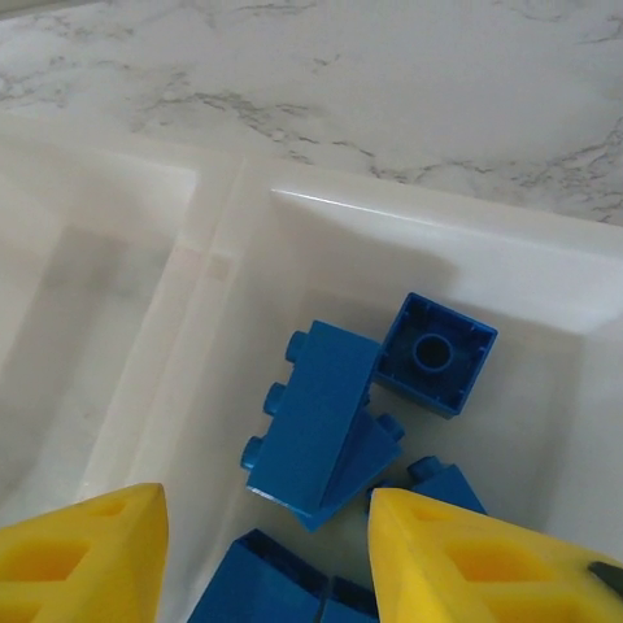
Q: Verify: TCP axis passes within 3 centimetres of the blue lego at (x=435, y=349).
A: No
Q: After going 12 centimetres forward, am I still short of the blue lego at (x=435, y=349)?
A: No
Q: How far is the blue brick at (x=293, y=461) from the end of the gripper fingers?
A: I'd put it at 3.8 centimetres.
